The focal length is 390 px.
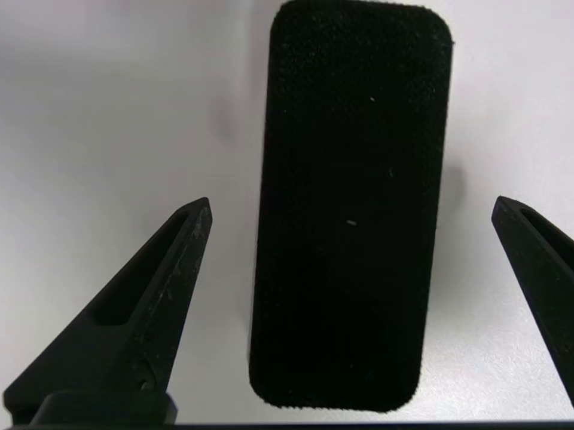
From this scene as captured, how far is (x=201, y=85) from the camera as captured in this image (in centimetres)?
14.6

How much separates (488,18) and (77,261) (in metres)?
0.183

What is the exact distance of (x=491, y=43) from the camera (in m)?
0.140

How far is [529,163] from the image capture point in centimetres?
14.4

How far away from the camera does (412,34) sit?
0.361ft

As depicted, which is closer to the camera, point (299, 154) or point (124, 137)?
point (299, 154)

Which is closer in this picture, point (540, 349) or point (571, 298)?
point (571, 298)

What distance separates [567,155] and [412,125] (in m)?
0.078

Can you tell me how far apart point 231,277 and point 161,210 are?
37mm

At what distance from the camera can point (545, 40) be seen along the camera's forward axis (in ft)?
0.457

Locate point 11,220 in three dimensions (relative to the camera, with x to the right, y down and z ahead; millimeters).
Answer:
(-104, 2, 154)

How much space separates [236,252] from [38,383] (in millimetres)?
90

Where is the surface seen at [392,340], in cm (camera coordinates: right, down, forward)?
(3.4, 4.0, 12.1)

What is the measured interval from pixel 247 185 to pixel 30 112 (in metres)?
0.085

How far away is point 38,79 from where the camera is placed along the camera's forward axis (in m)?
0.148

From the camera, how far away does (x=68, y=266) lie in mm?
155

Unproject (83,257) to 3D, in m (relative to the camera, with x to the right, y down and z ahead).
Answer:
(-0.078, 0.016, 0.154)

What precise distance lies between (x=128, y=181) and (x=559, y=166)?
168 mm

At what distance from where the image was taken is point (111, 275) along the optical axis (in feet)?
0.509

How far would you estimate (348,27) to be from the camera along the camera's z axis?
11.1 centimetres

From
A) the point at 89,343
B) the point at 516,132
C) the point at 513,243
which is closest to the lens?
the point at 89,343

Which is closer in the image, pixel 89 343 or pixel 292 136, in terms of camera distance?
pixel 89 343

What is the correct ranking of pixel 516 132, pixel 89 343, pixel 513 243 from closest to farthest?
pixel 89 343
pixel 513 243
pixel 516 132
